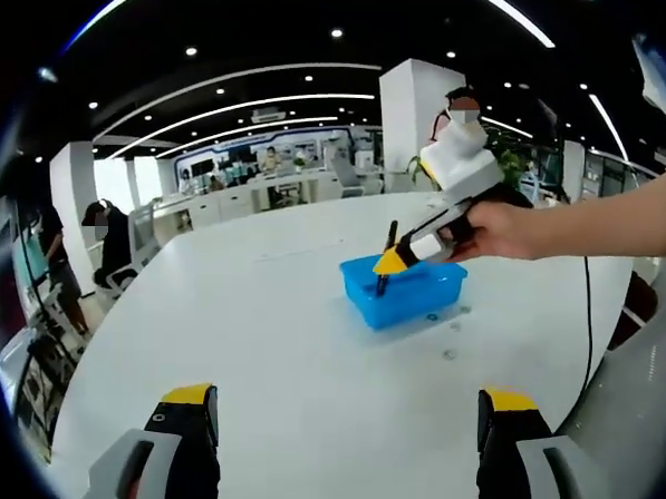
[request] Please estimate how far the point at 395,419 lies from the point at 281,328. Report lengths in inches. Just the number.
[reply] 8.0
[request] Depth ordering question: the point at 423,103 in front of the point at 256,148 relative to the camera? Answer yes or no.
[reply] yes
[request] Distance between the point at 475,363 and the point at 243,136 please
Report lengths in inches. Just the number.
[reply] 233.7
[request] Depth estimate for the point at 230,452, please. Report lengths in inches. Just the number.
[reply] 5.7
